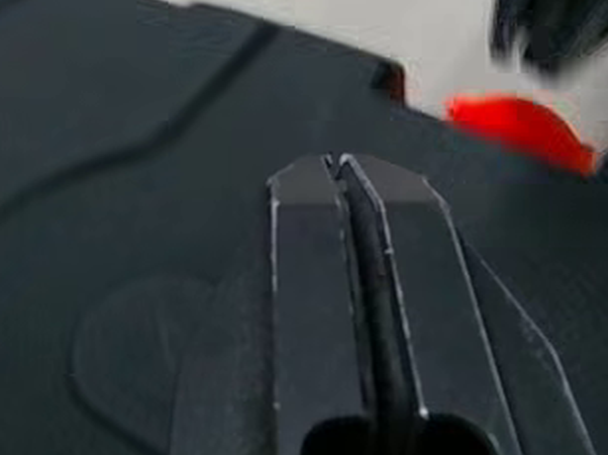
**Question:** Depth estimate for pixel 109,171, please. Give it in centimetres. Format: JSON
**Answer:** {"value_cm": 12.1}

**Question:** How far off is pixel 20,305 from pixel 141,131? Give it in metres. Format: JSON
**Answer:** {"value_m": 0.037}

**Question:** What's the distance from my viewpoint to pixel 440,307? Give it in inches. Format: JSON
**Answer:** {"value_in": 2.4}

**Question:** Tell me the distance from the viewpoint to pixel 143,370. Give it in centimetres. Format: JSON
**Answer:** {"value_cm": 9.6}

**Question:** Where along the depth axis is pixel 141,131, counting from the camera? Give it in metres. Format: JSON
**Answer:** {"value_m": 0.127}

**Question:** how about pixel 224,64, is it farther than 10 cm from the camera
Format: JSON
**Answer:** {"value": true}

